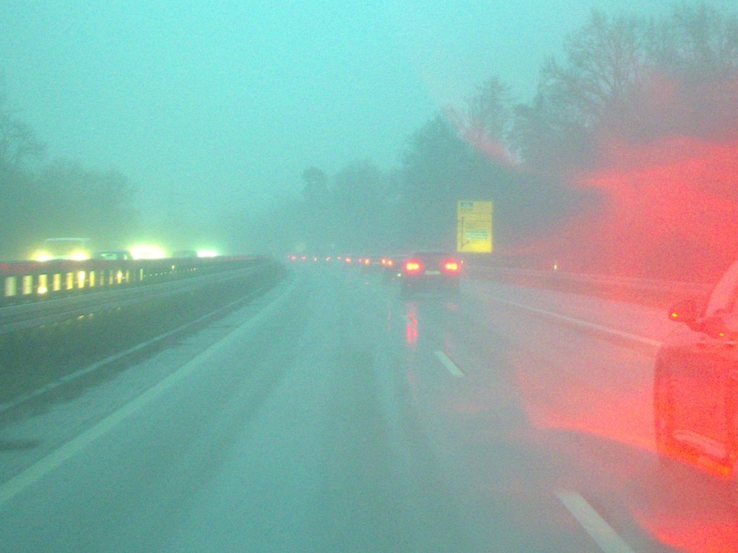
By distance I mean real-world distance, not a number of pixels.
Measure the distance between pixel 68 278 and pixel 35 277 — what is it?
2624mm

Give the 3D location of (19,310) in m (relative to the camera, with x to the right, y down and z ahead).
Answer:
(-4.41, 0.43, 24.55)

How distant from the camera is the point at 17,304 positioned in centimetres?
2456

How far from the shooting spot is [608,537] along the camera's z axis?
1048cm

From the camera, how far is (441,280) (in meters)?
62.6

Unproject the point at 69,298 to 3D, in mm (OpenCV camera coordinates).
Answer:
(-4391, 315, 28556)

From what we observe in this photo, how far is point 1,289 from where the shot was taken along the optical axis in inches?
905

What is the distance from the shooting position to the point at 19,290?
2429 cm

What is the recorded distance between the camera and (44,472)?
13.2 metres

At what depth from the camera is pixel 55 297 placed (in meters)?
27.1

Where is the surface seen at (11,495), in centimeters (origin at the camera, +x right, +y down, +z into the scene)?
(-219, 134, 1193)

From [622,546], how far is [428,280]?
173 ft

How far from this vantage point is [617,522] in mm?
11064

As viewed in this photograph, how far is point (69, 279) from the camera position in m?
28.3
